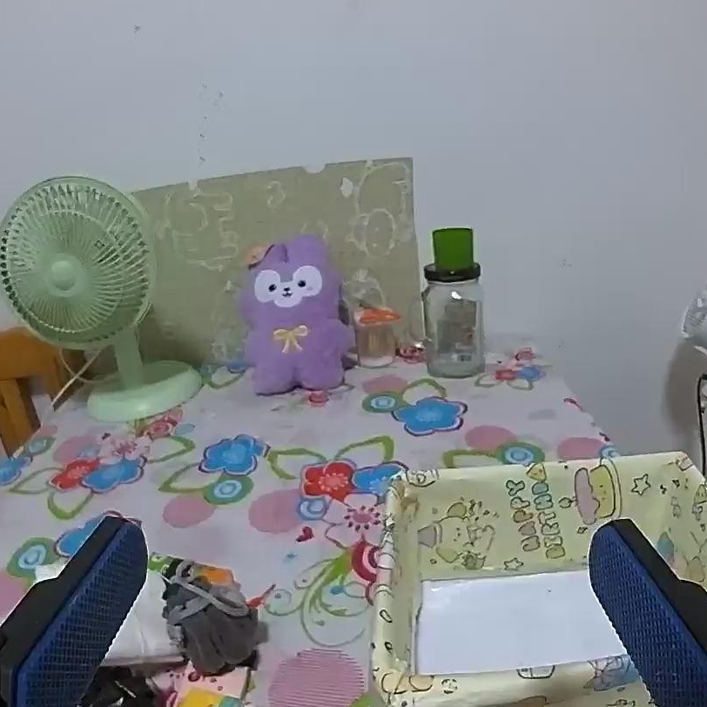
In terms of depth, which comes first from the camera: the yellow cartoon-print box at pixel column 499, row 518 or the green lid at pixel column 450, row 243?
the yellow cartoon-print box
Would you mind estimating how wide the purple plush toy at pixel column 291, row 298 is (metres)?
0.12 m
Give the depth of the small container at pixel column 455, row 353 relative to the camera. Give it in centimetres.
68 cm
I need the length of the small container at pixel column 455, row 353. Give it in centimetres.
19 cm
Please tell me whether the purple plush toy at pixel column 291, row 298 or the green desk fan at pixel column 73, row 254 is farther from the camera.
the purple plush toy
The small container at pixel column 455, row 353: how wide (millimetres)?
74 mm
